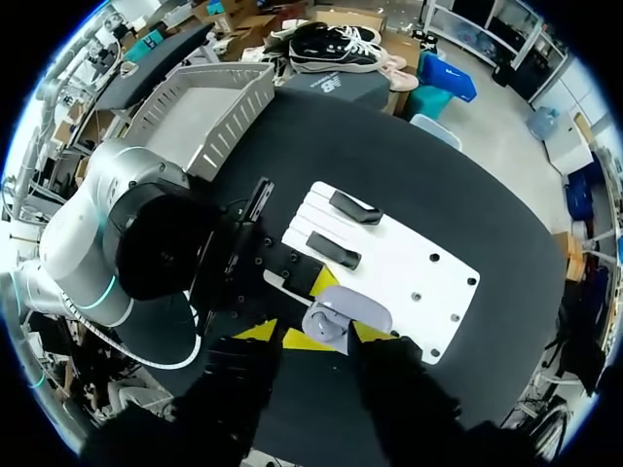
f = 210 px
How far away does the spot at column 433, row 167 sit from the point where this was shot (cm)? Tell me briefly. Depth: 27.9 cm.
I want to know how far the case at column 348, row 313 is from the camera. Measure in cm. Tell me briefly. 11.0 cm.
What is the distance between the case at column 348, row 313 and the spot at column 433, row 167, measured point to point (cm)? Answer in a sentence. I get 29.3 cm.
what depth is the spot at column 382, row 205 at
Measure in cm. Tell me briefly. 28.0 cm.
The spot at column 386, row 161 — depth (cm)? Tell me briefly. Around 28.7 cm.
